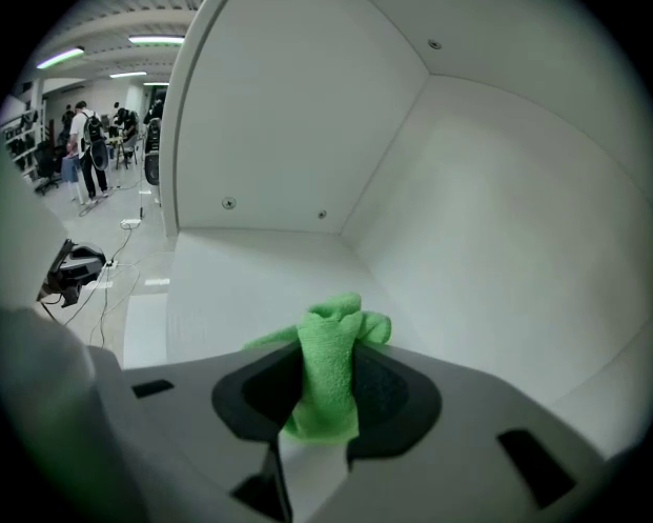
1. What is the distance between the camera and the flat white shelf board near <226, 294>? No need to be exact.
12 centimeters
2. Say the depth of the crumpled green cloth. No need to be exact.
10 centimeters
